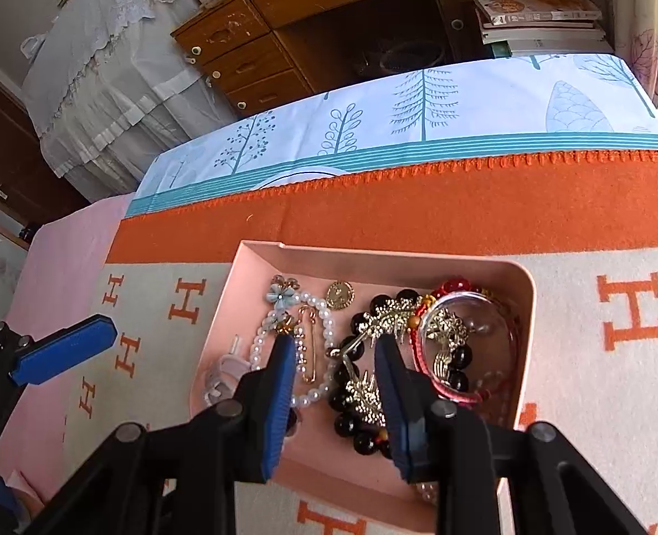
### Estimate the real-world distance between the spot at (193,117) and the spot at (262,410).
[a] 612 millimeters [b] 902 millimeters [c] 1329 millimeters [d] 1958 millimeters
c

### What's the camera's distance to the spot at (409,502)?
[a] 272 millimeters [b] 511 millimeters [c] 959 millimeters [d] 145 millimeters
d

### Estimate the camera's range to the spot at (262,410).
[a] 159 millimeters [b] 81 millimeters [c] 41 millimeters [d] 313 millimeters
b

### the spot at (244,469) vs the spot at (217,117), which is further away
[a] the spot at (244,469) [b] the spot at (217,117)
b

